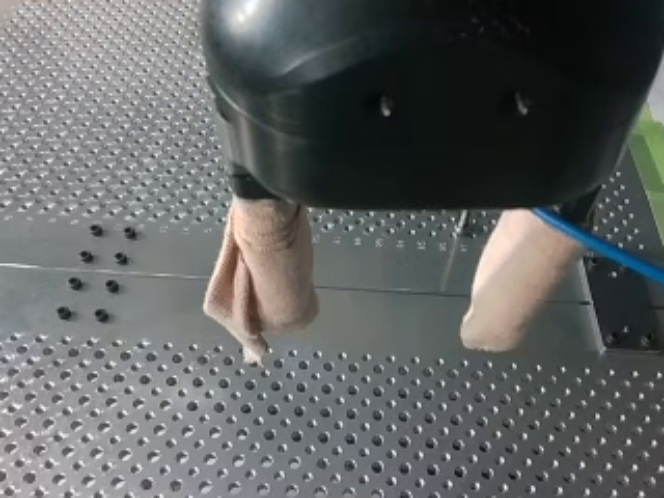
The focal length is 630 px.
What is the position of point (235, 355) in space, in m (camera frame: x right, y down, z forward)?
(-0.077, 0.086, 0.506)

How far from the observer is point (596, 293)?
0.55m

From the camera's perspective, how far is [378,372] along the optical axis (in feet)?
1.65

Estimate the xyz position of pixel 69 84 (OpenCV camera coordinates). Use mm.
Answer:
(-290, -182, 721)

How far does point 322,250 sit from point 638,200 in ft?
1.08

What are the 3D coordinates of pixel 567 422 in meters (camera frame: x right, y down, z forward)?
(0.181, 0.134, 0.475)

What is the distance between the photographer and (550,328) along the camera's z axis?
53.1 cm

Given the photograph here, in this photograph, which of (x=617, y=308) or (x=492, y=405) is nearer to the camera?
(x=492, y=405)

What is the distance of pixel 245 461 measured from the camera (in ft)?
1.48

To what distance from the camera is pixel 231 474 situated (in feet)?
1.46

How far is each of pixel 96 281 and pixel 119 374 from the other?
9.6 centimetres

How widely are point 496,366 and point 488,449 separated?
7.2 centimetres

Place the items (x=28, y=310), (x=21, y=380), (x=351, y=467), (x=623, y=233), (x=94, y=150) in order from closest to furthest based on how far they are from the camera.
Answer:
(x=351, y=467) < (x=21, y=380) < (x=28, y=310) < (x=623, y=233) < (x=94, y=150)

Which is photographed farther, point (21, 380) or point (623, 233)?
point (623, 233)

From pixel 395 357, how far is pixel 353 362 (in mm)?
34

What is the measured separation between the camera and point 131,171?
638 millimetres

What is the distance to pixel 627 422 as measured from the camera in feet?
1.56

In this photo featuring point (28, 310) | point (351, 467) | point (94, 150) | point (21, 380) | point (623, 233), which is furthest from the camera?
point (94, 150)

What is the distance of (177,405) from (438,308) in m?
0.23

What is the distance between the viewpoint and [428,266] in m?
0.57

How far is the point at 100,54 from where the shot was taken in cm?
75.8

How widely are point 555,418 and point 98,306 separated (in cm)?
37.9
